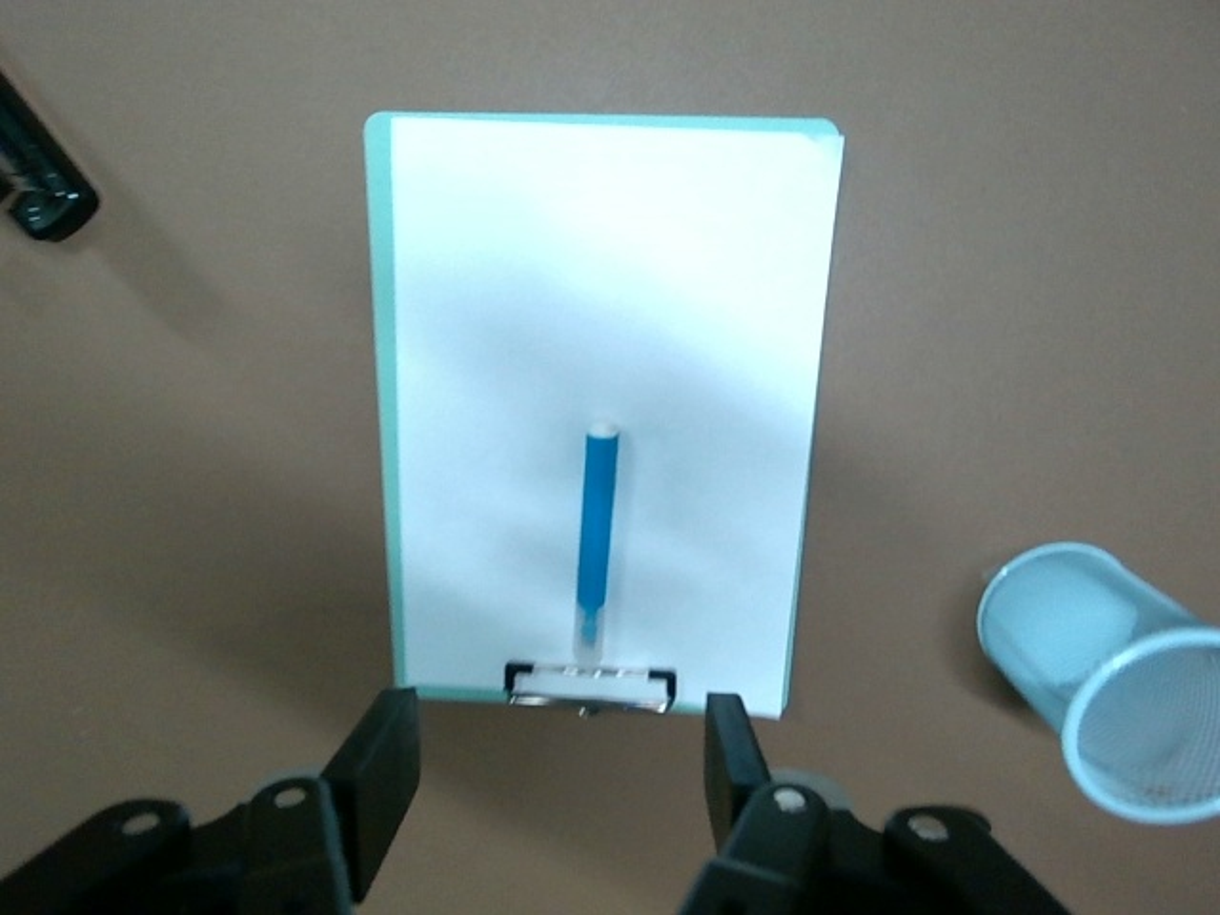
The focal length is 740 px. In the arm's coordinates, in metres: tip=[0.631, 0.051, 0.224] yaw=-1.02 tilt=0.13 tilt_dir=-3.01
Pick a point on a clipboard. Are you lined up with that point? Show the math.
Clipboard: at (582, 271)
Where the gripper would land: (611, 479)
Gap right in the picture ≈ -0.013 m
Gap up in the picture ≈ 0.103 m
Picture right, in the arm's axes = (cos(yaw), sin(yaw)) = (cos(-1.02), sin(-1.02)) = (0.523, -0.852)
Picture up, in the arm's axes = (-sin(yaw), cos(yaw)) = (0.852, 0.523)
Move = gap right × picture right + gap up × picture up = -0.013 × (0.523, -0.852) + 0.103 × (0.852, 0.523) = (0.081, 0.065) m
New position = tip + move = (0.631, 0.051) + (0.081, 0.065) = (0.712, 0.116) m
Distance to move = √(0.081² + 0.065²) = 0.104 m
Lined up (within 0.02 m)? 0.104 ≥ 0.02, so no
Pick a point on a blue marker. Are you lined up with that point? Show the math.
Blue marker: at (603, 437)
Where the gripper would land: (611, 479)
Gap right in the picture ≈ -0.003 m
Gap up in the picture ≈ 0.022 m
Picture right, in the arm's axes = (cos(yaw), sin(yaw)) = (cos(-1.02), sin(-1.02)) = (0.523, -0.852)
Picture up, in the arm's axes = (-sin(yaw), cos(yaw)) = (0.852, 0.523)
Move = gap right × picture right + gap up × picture up = -0.003 × (0.523, -0.852) + 0.022 × (0.852, 0.523) = (0.017, 0.014) m
New position = tip + move = (0.631, 0.051) + (0.017, 0.014) = (0.648, 0.065) m
Distance to move = √(0.017² + 0.014²) = 0.022 m
Lined up (within 0.02 m)? 0.022 ≥ 0.02, so no
